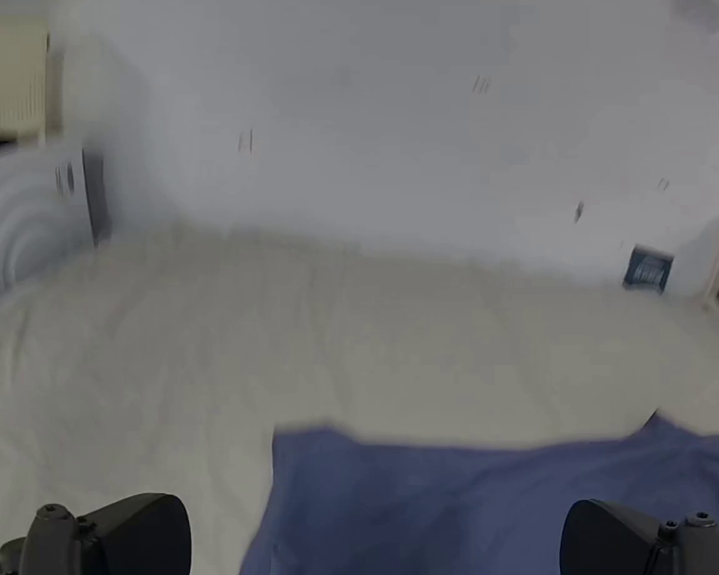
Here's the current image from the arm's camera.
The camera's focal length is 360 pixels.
What's the depth of pixel (507, 247) in this frame?
Answer:
95.8 centimetres.
Answer this for the image: pixel (343, 455) closer to the camera than pixel (302, 95)? Answer yes or no.
Answer:
Yes.
i need the depth for pixel (169, 84)
Answer:
92.4 centimetres.
Is pixel (403, 539) or pixel (597, 354) the nearer one?
Answer:
Pixel (403, 539).
how far away is pixel (558, 540) from the camera in this shot
Answer:
22.9 centimetres.
For the log: distance between pixel (169, 84) and pixel (403, 539)?
Answer:
127.3 centimetres.
Pixel (558, 540) to pixel (597, 354), how far?
Answer:
38.0 centimetres.
